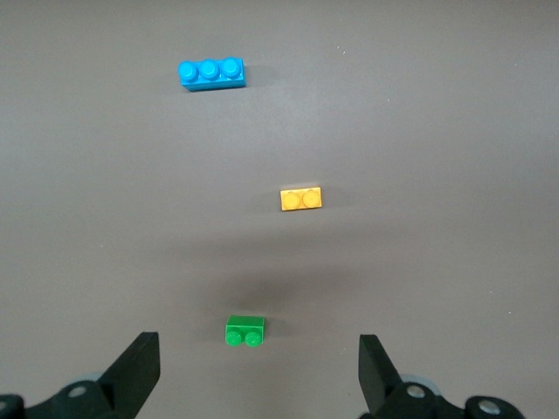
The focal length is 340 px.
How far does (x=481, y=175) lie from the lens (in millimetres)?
561

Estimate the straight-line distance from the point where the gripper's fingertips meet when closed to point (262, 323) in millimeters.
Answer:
431

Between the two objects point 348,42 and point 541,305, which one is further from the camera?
point 541,305

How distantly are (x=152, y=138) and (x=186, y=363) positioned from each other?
401 mm

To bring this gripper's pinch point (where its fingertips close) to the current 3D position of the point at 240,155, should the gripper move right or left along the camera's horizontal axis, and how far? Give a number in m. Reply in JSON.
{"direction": "left", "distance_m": 0.058}

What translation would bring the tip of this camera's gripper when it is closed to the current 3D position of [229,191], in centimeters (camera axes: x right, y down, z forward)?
(-7.8, -9.8, 40.0)

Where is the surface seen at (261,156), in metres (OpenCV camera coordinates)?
(-0.034, -0.093, 0.556)

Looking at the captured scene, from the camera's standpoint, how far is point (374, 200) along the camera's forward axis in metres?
0.567

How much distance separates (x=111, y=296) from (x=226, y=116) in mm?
371

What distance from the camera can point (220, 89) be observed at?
0.541 metres

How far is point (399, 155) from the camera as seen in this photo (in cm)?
55.6

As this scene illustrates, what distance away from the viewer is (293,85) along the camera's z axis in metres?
0.539

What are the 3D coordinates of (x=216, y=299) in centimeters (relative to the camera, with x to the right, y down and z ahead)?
(-11.6, 15.2, 59.2)

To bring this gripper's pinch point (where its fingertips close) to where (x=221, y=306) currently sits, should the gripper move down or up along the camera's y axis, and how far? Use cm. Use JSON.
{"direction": "down", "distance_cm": 10.2}

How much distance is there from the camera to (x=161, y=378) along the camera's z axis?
0.615m

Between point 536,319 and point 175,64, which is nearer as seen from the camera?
point 175,64

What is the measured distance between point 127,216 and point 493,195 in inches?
24.27

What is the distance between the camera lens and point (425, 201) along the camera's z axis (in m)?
0.567

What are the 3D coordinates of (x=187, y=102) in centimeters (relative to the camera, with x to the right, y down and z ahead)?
(-15.3, -17.8, 54.3)

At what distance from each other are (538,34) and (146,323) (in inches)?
31.63

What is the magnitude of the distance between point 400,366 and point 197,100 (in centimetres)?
58.2

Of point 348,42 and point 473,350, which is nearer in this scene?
point 348,42

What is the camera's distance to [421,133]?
0.550 meters

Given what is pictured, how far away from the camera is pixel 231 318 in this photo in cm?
58.8

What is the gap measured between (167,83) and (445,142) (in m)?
0.462
